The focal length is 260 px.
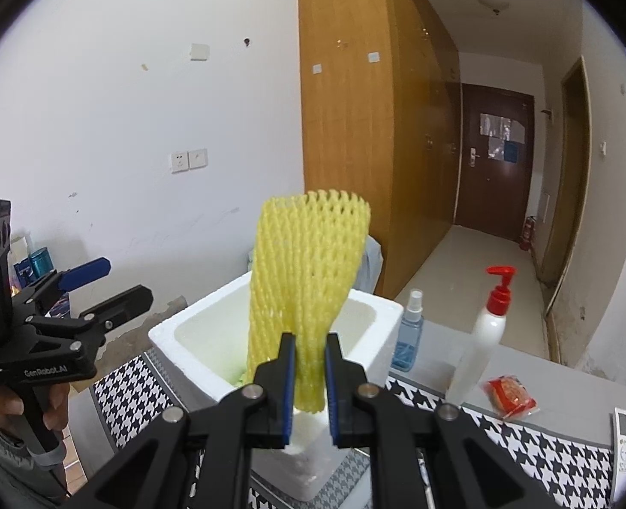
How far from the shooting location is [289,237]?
13.5cm

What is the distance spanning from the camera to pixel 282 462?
12.8cm

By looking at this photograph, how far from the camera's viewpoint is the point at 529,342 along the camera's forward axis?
48.79 inches

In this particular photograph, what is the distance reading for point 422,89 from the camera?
4.616 ft

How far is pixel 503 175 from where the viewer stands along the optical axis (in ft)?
8.834

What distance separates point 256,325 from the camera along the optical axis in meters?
0.133

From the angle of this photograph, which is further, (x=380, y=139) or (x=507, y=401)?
(x=380, y=139)

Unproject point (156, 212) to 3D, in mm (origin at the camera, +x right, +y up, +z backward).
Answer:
(-652, 187, -950)

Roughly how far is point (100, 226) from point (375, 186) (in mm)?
1311

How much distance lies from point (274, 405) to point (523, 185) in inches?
151.08

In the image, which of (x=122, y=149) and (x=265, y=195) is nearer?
(x=122, y=149)

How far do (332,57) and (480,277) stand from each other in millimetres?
2097

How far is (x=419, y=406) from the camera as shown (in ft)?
0.949

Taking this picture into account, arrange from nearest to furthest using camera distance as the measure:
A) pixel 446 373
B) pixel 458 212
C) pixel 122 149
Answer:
pixel 446 373 < pixel 122 149 < pixel 458 212

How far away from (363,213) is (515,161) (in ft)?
12.237

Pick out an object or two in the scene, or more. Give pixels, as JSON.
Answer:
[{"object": "yellow foam fruit net", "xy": [305, 289]}]

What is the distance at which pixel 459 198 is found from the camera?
10.556ft

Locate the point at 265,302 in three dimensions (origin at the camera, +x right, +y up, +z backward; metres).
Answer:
(-0.024, -0.025, -0.132)
